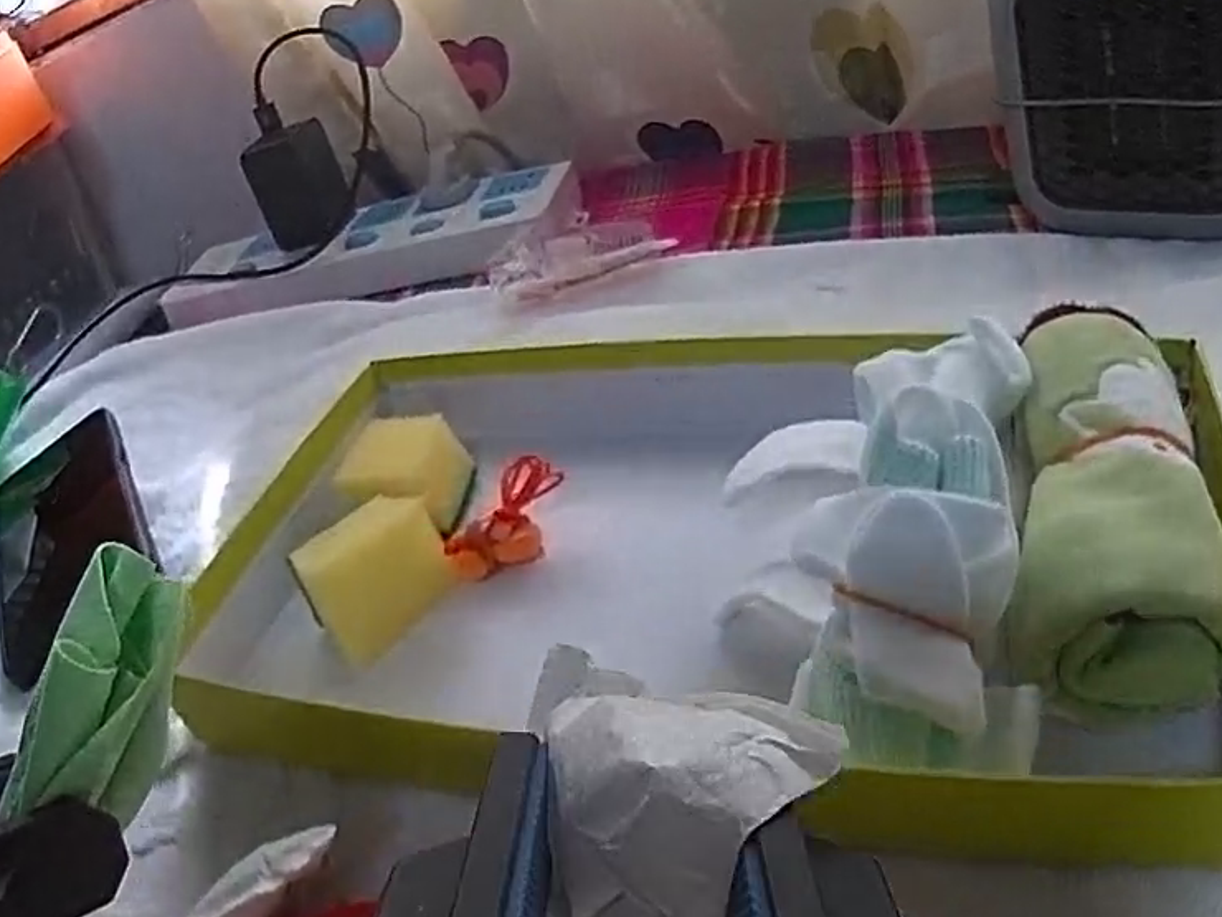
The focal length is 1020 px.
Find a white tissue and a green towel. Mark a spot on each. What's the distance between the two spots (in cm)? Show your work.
White tissue: at (661, 783), depth ≈ 9.8 cm
Green towel: at (1128, 612), depth ≈ 19.2 cm
Offset in the image plane ≈ 10.1 cm
Depth offset = 19.2 - 9.8 = 9.4 cm
Straight-line distance = sqrt(offset in the image plane^2 + depth offset^2) = sqrt(10.1^2 + 9.4^2) = 13.8 cm
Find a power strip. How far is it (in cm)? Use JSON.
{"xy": [395, 247], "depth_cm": 51.2}
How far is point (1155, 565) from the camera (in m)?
0.18
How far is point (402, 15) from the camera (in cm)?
50.6
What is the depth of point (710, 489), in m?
0.30
